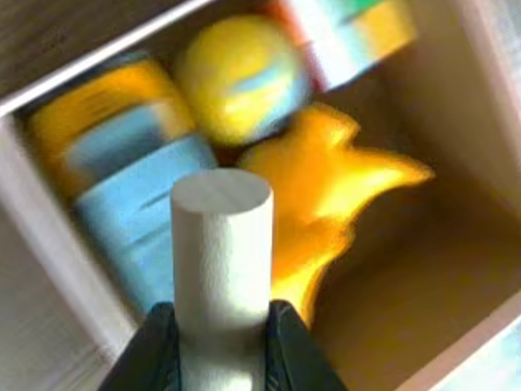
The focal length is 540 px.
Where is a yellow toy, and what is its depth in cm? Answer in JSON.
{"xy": [243, 71], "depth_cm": 23.1}
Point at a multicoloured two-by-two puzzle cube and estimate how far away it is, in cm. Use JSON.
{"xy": [342, 14], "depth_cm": 24.6}
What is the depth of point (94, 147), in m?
0.200
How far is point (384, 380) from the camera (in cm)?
24.1
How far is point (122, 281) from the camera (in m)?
0.215
